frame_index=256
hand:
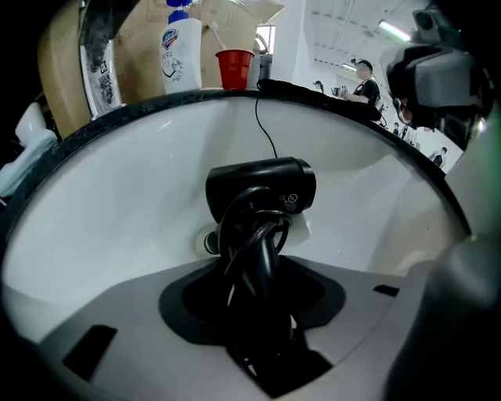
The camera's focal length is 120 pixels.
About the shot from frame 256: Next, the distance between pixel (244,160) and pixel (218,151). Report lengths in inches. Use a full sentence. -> The straight-line distance between pixel (244,160) and pixel (218,151) is 2.1 in.
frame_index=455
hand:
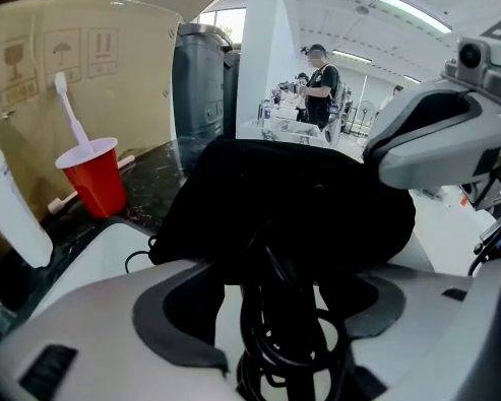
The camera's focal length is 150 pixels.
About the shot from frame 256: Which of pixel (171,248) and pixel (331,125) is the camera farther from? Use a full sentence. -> Between pixel (171,248) and pixel (331,125), the more distant from the lens is pixel (331,125).
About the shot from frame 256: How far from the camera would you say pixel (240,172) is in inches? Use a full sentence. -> The estimated depth of pixel (240,172) from the camera is 4.4 in.
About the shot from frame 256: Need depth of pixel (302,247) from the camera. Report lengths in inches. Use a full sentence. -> The distance between the lens and pixel (302,247) is 5.7 in.
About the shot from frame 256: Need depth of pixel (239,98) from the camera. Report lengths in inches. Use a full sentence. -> Pixel (239,98) lies at roughly 7.4 in from the camera.
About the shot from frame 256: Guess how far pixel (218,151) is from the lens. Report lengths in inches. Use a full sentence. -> The z-distance from the camera to pixel (218,151) is 7.3 in.
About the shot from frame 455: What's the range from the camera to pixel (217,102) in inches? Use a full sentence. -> Pixel (217,102) has a depth from the camera of 35.4 in.
